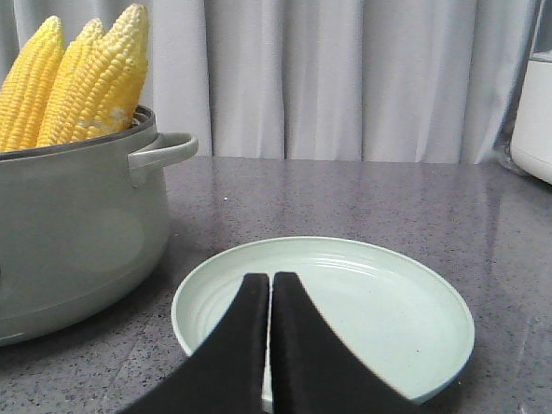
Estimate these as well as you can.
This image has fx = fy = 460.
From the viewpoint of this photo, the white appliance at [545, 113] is 0.59 meters away.
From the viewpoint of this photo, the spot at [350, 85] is 0.71 meters away.
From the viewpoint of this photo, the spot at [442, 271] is 0.42 meters away.
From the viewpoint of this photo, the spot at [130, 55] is 0.31 meters away.
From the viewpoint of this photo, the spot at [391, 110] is 0.74 meters away.
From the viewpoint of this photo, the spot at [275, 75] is 0.72 meters away.
